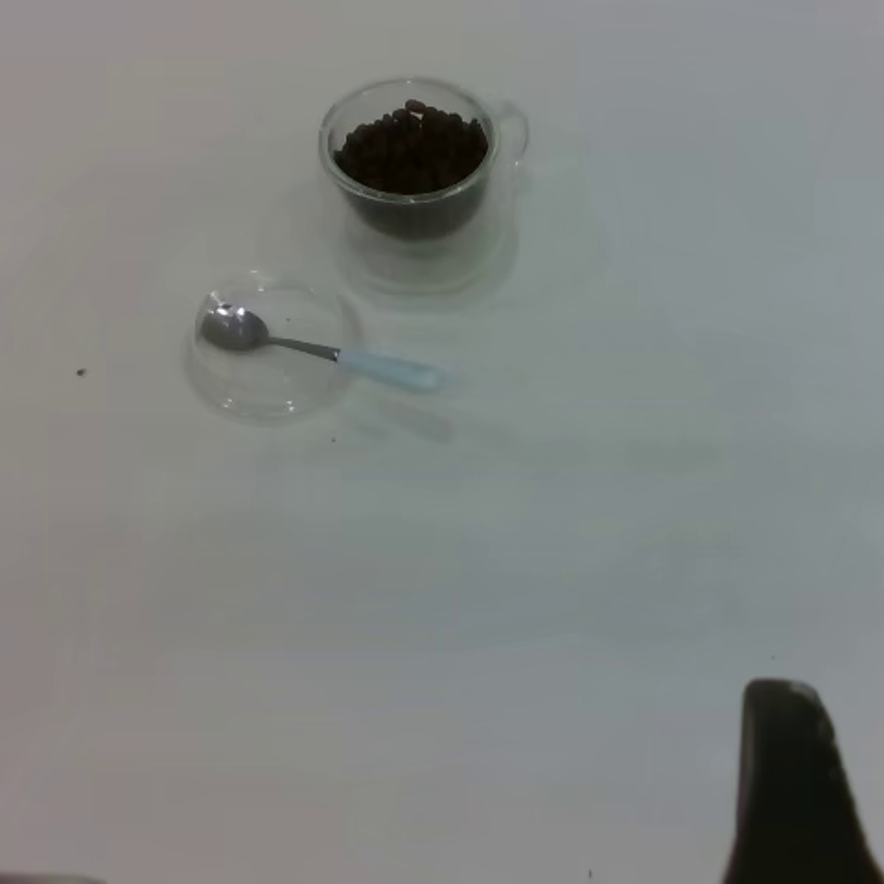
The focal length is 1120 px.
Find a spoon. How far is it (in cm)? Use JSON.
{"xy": [232, 326], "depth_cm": 56.9}
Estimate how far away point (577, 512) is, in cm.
52.5
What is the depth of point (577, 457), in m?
0.541
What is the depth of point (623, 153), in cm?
65.0
